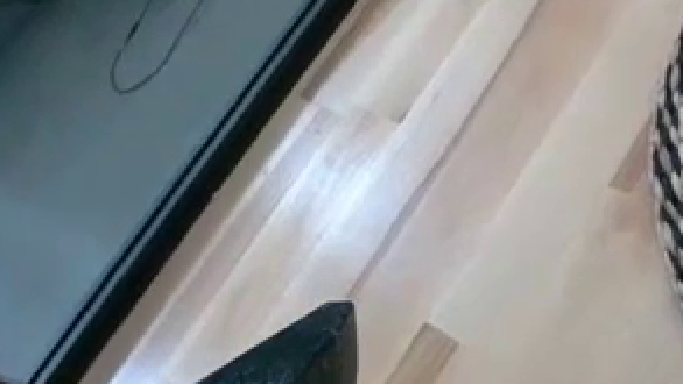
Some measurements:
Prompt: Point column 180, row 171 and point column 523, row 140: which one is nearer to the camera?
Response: Point column 523, row 140.

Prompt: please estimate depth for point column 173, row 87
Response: Roughly 2.16 metres.

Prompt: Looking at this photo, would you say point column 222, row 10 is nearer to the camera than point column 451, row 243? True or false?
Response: False.

